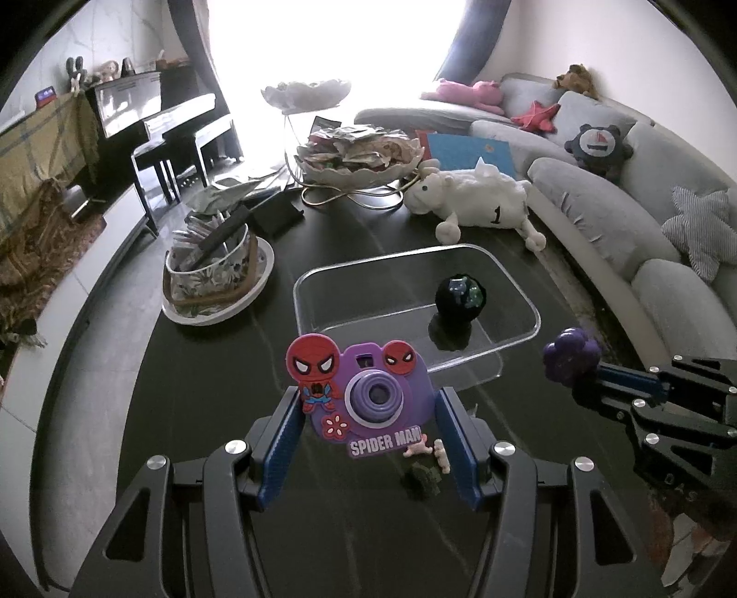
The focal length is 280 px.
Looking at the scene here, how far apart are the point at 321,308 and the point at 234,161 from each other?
2.49m

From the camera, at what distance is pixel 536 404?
0.29 m

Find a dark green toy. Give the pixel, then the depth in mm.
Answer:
[421, 478], 226 mm

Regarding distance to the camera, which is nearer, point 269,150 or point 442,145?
point 442,145

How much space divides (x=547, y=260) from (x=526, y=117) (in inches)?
49.80

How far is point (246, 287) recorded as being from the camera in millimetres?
381

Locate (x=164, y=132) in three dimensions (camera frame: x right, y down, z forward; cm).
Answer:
(-128.7, -116.9, 113.7)

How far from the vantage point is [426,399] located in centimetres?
11.7

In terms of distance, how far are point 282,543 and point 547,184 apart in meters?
1.33

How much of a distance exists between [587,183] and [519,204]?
0.66 meters

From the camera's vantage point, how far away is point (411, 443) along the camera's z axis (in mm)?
109

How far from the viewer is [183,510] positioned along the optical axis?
0.06 meters

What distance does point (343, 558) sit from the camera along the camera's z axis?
0.634 ft

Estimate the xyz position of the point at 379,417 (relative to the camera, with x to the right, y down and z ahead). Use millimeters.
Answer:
(4, 39, 107)

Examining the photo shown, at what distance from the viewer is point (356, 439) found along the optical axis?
0.347 ft

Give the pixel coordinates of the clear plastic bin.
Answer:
(506, 285)

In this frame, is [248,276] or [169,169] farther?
[169,169]

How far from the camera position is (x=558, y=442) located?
0.835ft

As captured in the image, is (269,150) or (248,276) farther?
(269,150)
